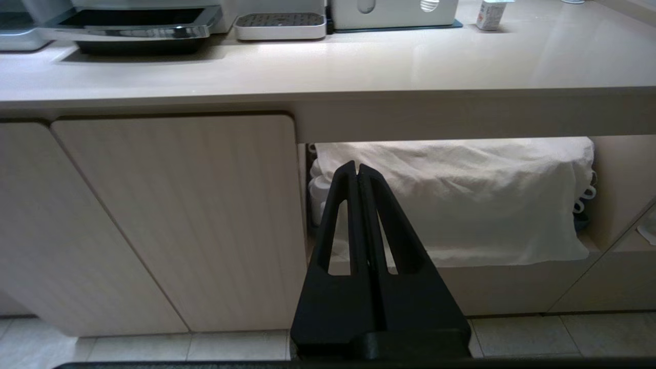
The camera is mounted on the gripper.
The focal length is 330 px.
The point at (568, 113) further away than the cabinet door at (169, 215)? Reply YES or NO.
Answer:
NO.
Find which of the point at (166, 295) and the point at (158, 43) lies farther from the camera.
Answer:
Of the point at (166, 295) and the point at (158, 43), the more remote from the camera is the point at (166, 295).
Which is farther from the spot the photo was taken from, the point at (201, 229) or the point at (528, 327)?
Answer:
Comparing the point at (528, 327) and the point at (201, 229), the more distant object is the point at (528, 327).
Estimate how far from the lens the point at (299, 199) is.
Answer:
Seen from the camera, the point at (299, 199) lies at a depth of 68.7 centimetres.
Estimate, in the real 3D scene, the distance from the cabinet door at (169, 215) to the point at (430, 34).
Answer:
A string stretched from the cabinet door at (169, 215) to the point at (430, 34) would measure 67.7 centimetres.
